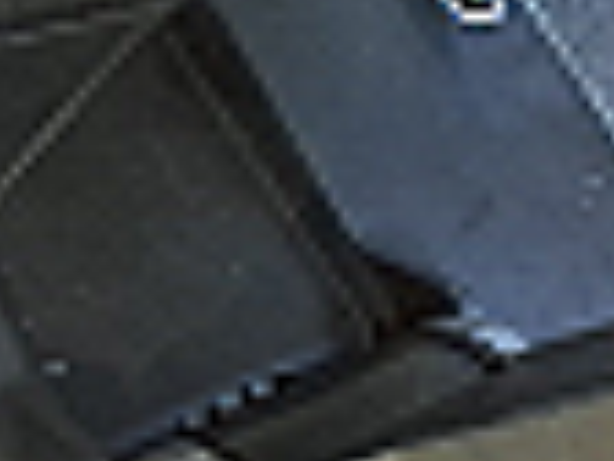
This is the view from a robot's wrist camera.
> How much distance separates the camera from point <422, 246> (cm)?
56.1
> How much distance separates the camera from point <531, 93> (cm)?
65.6
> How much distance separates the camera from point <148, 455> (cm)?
38.7
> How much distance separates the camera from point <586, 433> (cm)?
22.9
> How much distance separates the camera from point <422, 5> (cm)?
64.9
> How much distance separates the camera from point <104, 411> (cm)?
46.1
